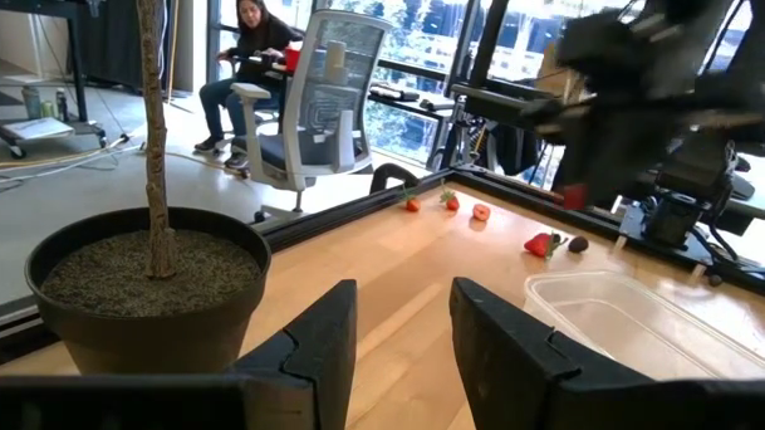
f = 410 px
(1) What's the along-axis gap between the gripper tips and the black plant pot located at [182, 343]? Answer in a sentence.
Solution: That'd be 3 inches.
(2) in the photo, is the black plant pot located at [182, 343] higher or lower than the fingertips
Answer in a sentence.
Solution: In the photo, the black plant pot located at [182, 343] appears lower than the fingertips.
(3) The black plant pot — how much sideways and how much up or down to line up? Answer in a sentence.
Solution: That's 4 inches to the left and 3 inches down.
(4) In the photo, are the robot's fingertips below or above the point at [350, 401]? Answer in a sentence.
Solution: The robot's fingertips appear above the point at [350, 401] in the photo.
